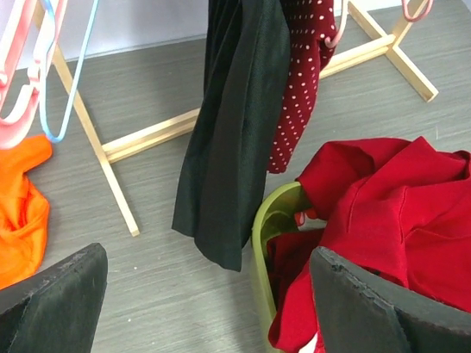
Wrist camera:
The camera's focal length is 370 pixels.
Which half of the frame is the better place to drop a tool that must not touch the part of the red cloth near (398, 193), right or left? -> Left.
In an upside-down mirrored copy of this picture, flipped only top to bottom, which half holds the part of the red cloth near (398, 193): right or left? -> Right.
